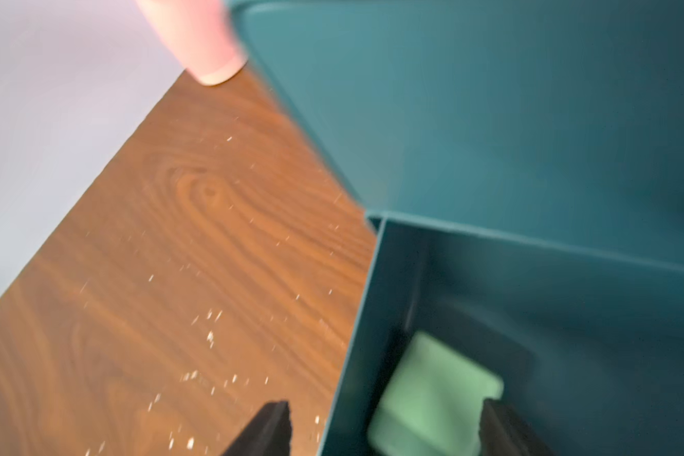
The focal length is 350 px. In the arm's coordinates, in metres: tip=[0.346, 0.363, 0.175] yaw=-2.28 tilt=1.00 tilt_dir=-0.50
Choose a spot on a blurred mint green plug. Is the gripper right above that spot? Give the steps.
Blurred mint green plug: pixel (436, 423)
Spot straight below the gripper: (414, 427)
Offset right in the image ≈ 0.008 m
Offset up in the image ≈ 0.002 m
Image right, in the arm's axes = (cos(yaw), sin(yaw)) = (cos(-2.28), sin(-2.28)) = (-0.651, -0.759)
Image up, in the arm's axes = (-sin(yaw), cos(yaw)) = (0.759, -0.651)
Move = offset right × image right + offset up × image up = 0.008 × (-0.651, -0.759) + 0.002 × (0.759, -0.651) = (-0.004, -0.007) m
New position = tip + move = (0.346, 0.363) + (-0.004, -0.007) = (0.342, 0.356) m
Length of the move = √((-0.004)² + (-0.007)²) = 0.008 m
Lined up (within 0.02 m)? 0.008 < 0.02, so yes
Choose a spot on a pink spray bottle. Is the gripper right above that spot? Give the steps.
Pink spray bottle: pixel (177, 6)
Spot straight below the gripper: (414, 427)
Offset right in the image ≈ -0.241 m
Offset up in the image ≈ 0.373 m
Image right, in the arm's axes = (cos(yaw), sin(yaw)) = (cos(-2.28), sin(-2.28)) = (-0.651, -0.759)
Image up, in the arm's axes = (-sin(yaw), cos(yaw)) = (0.759, -0.651)
Move = offset right × image right + offset up × image up = -0.241 × (-0.651, -0.759) + 0.373 × (0.759, -0.651) = (0.440, -0.060) m
New position = tip + move = (0.346, 0.363) + (0.440, -0.060) = (0.786, 0.303) m
Length of the move = √(0.440² + (-0.060)²) = 0.444 m
Lined up (within 0.02 m)? 0.444 ≥ 0.02, so no
